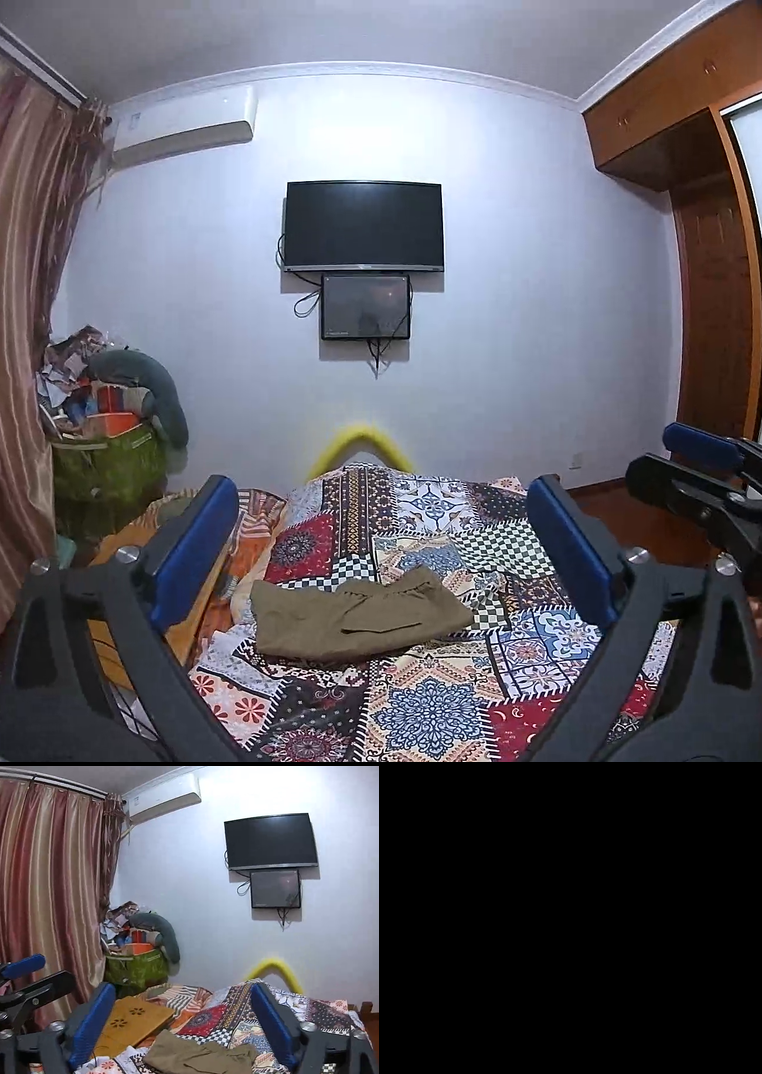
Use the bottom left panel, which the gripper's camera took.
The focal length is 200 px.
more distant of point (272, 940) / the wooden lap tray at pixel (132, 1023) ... point (272, 940)
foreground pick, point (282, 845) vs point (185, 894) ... point (282, 845)
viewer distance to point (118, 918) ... 1.9m
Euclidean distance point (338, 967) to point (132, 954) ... 1.7m
